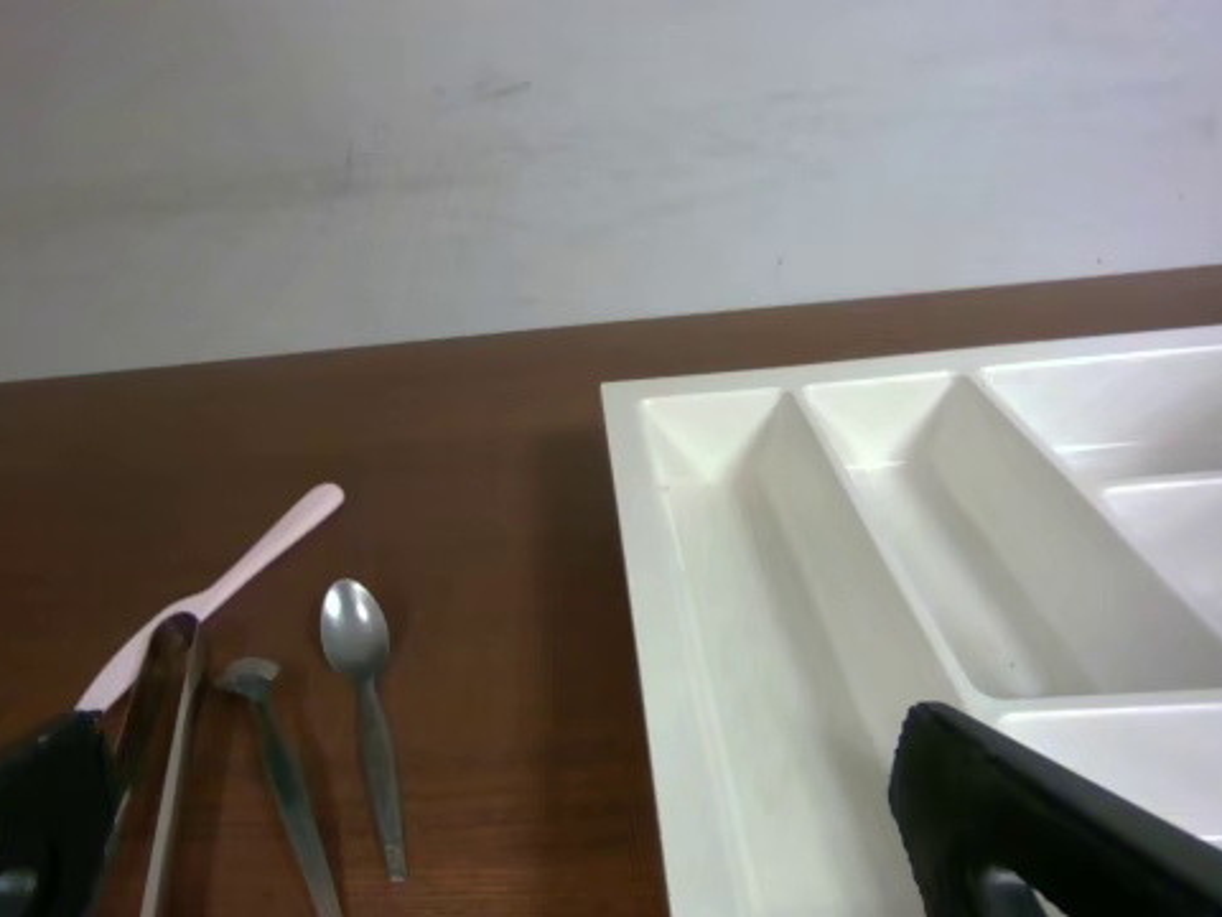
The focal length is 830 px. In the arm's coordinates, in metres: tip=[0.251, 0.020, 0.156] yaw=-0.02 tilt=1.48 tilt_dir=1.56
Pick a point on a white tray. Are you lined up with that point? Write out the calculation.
White tray: at (996, 531)
Where the gripper would land if lowered vertically: below the image
Offset right in the image ≈ 0.196 m
Offset up in the image ≈ 0.228 m
Image right, in the arm's axes = (cos(yaw), sin(yaw)) = (cos(-0.02), sin(-0.02)) = (1.000, -0.020)
Image up, in the arm's axes = (-sin(yaw), cos(yaw)) = (0.020, 1.000)
Move = offset right × image right + offset up × image up = 0.196 × (1.000, -0.020) + 0.228 × (0.020, 1.000) = (0.201, 0.224) m
New position = tip + move = (0.251, 0.020) + (0.201, 0.224) = (0.452, 0.244) m
Length of the move = √(0.201² + 0.224²) = 0.301 m
Lined up (within 0.02 m)? 0.301 ≥ 0.02, so no
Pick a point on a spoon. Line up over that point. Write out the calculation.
Spoon: at (350, 612)
Where the gripper would land if lowered vertically: below the image
Offset right in the image ≈ -0.080 m
Offset up in the image ≈ 0.188 m
Image right, in the arm's axes = (cos(yaw), sin(yaw)) = (cos(-0.02), sin(-0.02)) = (1.000, -0.020)
Image up, in the arm's axes = (-sin(yaw), cos(yaw)) = (0.020, 1.000)
Move = offset right × image right + offset up × image up = -0.080 × (1.000, -0.020) + 0.188 × (0.020, 1.000) = (-0.076, 0.190) m
New position = tip + move = (0.251, 0.020) + (-0.076, 0.190) = (0.175, 0.210) m
Length of the move = √((-0.076)² + 0.190²) = 0.205 m
Lined up before the move (within 0.02 m)? 0.205 ≥ 0.02, so no
